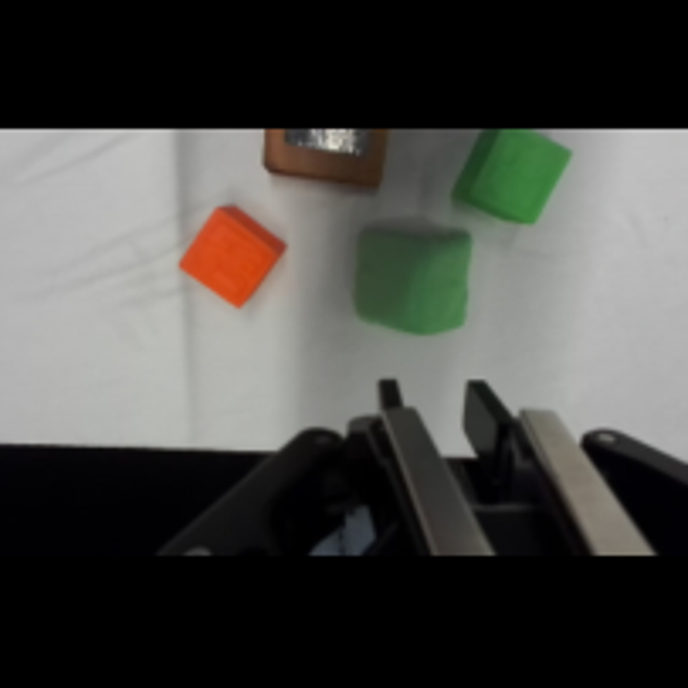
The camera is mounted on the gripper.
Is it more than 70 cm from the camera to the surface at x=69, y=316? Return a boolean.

False

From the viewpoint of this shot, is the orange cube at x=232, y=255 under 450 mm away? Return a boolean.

True

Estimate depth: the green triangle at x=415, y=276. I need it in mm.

Around 324 mm.

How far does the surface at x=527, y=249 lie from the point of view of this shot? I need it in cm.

It's 36.1 cm away.

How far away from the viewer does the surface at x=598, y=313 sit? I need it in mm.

That's 380 mm.

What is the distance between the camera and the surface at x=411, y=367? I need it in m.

Somewhere near 0.393 m.

